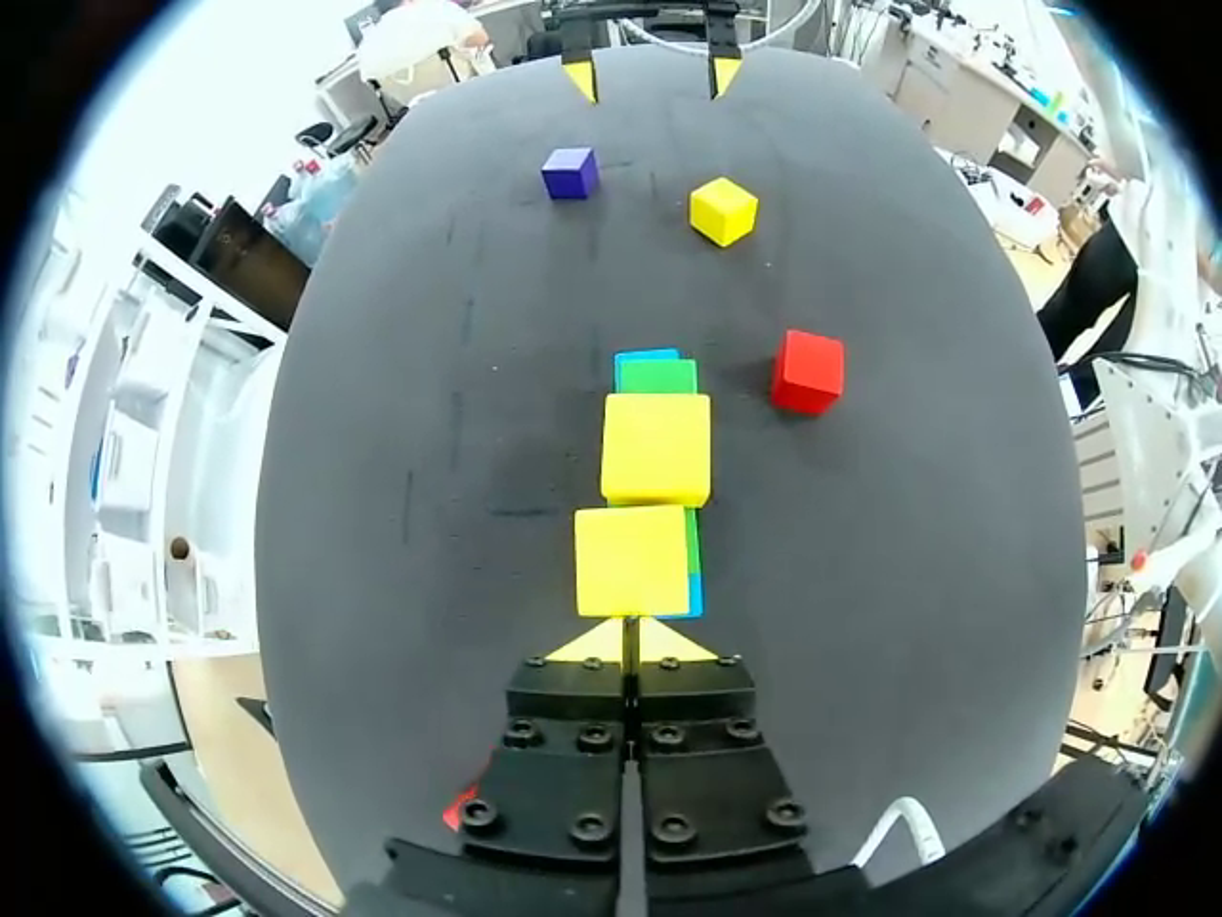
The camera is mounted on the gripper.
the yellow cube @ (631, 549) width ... 3.0 centimetres
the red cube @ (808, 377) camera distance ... 17.5 centimetres
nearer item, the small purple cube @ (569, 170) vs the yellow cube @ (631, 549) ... the yellow cube
